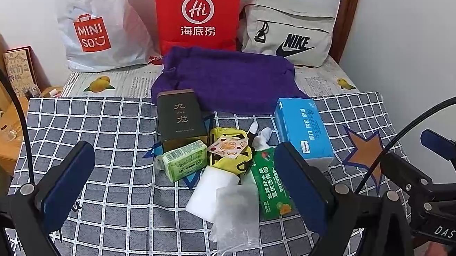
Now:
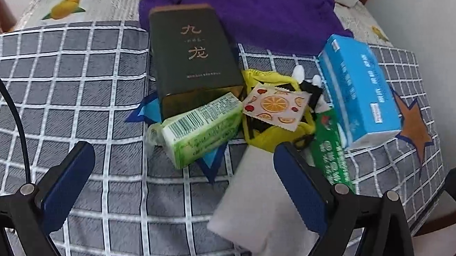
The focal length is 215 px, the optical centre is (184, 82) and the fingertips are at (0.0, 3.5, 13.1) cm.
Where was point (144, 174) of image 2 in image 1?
[152, 183]
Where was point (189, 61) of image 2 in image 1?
[177, 124]
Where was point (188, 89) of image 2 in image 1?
[176, 137]
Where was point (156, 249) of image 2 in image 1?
[156, 223]
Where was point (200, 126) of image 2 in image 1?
[181, 155]
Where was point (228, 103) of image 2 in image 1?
[197, 145]
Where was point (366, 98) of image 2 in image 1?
[297, 138]
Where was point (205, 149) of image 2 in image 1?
[186, 169]
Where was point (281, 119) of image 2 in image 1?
[229, 153]
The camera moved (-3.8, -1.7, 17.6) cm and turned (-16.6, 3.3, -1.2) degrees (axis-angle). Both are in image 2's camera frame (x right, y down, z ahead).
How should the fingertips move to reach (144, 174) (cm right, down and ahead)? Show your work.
In image 1: (152, 183)
Lens distortion: too large to triangulate
Depth ≈ 18.0 cm
Right of the camera ≈ -3.7 cm
Down from the camera ≈ 8.3 cm
From the fingertips = (right, down, depth) - fingertips = (-3.7, 8.3, 18.0) - (0.0, 3.5, 13.1) = (-3.7, 4.8, 4.9) cm
If I closed now, would that point be between the fingertips? no
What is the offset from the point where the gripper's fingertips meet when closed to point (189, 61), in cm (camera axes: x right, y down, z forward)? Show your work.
In image 1: (177, 124)
Lens distortion: small
Without the rotation = (177, 124) rotated by (16.6, -3.3, 1.2) degrees = (164, 61)
Parallax in x = 164 - 189 = -25 px
Pixels from centre = 164 - 184 = -20 px
Depth = (focal length · move right - pixels from centre · move ahead) / parallax = (215 · (-3.8) - (-20) · 17.6) / (-25) = (-817 - (-352)) / (-25) = -465 / (-25) = 18.6 cm
Right of the camera = (x - centre x) · depth / focal length = (189 - 184) · 18.6 / 215 = 0.4 cm
Down from the camera = (y - centre y) · depth / focal length = (61 - 82) · 18.6 / 215 = -1.8 cm
From the fingertips = (right, down, depth) - fingertips = (0.4, -1.8, 18.6) - (0.0, 3.5, 13.1) = (0.4, -5.3, 5.5) cm
If I closed now, would that point be between the fingertips? no
